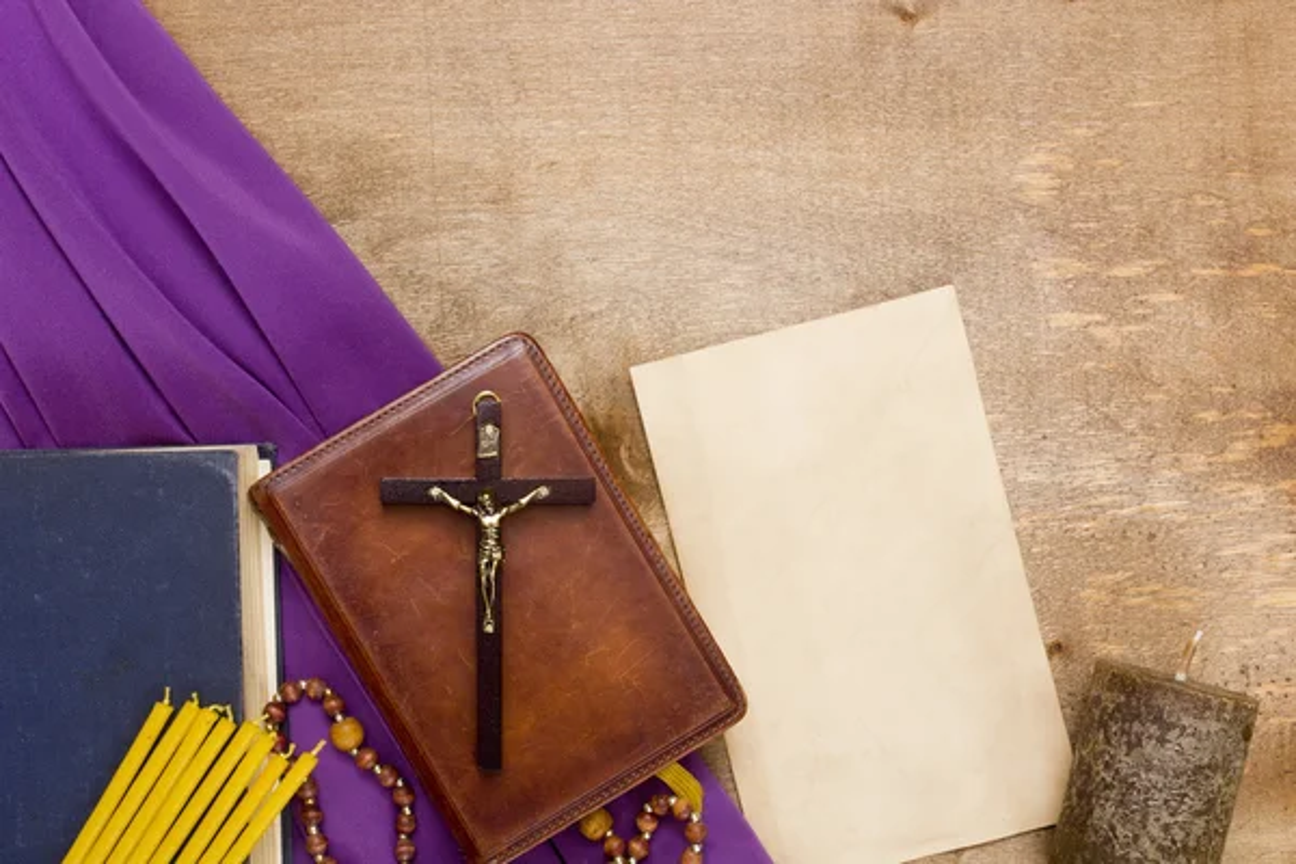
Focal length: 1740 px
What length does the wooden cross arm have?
The longest side of the wooden cross arm is approximately 92 mm.
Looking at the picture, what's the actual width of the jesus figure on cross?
The width across the jesus figure on cross works out to 49 mm.
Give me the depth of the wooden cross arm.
From the viewpoint of this photo, the wooden cross arm is 745 mm away.
